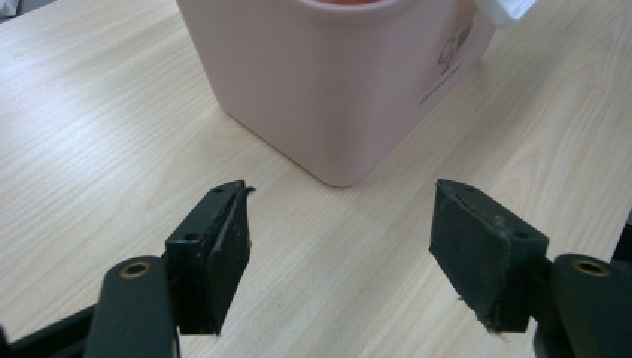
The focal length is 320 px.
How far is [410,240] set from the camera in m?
0.196

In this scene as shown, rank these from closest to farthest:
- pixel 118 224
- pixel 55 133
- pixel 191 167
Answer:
pixel 118 224
pixel 191 167
pixel 55 133

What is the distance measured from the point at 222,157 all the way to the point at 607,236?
254 millimetres

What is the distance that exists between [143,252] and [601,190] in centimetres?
29.6

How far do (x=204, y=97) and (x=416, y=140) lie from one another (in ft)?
0.597

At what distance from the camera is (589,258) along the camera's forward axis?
0.065 m

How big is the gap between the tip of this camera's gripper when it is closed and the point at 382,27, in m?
0.068

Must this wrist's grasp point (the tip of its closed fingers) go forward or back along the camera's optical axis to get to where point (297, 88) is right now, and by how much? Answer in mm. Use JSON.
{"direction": "forward", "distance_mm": 50}

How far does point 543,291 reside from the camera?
0.213ft

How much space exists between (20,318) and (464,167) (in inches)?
11.31

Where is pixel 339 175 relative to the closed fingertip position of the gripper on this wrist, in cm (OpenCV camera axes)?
(0.5, -1.0, 9.2)

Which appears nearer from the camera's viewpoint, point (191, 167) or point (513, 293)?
point (513, 293)

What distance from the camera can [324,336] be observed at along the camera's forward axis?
16.8 cm

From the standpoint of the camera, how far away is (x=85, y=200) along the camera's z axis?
8.92 inches

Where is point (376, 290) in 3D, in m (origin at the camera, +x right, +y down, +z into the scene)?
(0.034, 0.062, 0.181)

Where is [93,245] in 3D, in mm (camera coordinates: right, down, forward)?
(-143, 42, 206)

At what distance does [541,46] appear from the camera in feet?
0.975

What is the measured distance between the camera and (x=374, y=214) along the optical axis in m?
0.208

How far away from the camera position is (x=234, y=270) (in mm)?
87

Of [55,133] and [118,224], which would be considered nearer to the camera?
[118,224]

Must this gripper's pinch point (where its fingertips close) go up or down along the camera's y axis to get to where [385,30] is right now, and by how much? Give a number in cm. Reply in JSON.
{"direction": "up", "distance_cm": 6.6}

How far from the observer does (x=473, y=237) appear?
0.080 metres

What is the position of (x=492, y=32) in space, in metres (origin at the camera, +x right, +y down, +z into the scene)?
(0.144, -0.120, 0.262)

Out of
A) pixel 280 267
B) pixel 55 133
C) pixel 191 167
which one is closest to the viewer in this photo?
pixel 280 267

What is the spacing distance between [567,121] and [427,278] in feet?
0.571

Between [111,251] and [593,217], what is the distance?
0.303m

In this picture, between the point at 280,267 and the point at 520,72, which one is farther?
the point at 520,72
